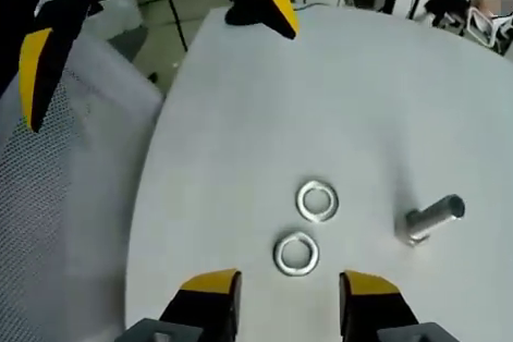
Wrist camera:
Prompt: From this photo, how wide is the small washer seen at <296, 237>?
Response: 3.4 cm

